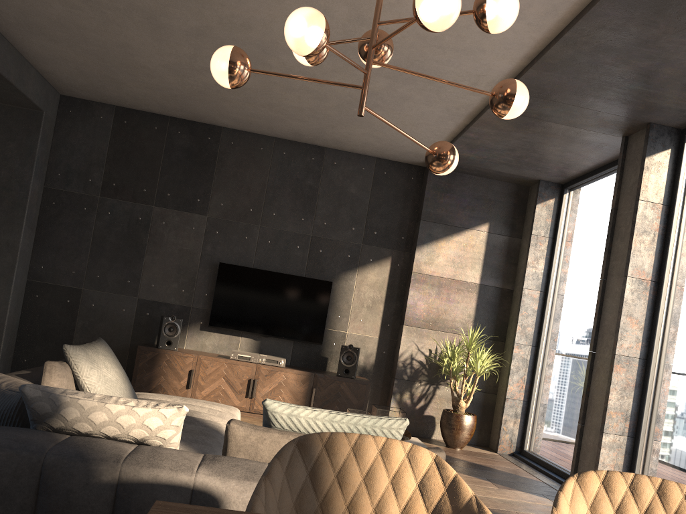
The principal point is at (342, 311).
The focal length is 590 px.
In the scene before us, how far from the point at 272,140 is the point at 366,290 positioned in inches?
78.1

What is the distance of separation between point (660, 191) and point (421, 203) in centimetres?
272

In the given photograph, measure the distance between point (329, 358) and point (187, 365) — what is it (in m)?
1.58

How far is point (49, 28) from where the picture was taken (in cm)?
476

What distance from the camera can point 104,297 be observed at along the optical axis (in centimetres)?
642

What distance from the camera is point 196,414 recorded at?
371cm

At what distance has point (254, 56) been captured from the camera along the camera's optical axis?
4.65m

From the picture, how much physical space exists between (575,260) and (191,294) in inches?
160

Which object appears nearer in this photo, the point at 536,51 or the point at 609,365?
the point at 536,51

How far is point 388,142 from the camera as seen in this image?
20.3 ft

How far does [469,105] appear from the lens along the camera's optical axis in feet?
16.1

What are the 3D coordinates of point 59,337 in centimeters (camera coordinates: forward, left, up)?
(637, 305, -29)

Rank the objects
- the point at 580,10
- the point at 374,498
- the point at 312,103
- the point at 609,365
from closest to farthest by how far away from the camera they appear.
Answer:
the point at 374,498
the point at 580,10
the point at 609,365
the point at 312,103

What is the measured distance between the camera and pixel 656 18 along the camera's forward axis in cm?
322

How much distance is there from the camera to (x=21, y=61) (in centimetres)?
543

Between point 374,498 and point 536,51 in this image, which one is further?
point 536,51

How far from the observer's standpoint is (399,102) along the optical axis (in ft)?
16.7

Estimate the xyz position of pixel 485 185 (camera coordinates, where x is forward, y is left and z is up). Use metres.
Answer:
(6.71, -1.62, 1.43)

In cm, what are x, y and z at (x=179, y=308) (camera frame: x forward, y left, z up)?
(651, 180, 3)

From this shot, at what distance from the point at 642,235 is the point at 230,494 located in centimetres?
400

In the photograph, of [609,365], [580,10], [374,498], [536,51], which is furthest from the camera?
[609,365]

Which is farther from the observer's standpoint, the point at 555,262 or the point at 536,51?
the point at 555,262

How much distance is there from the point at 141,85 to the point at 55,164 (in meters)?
1.46
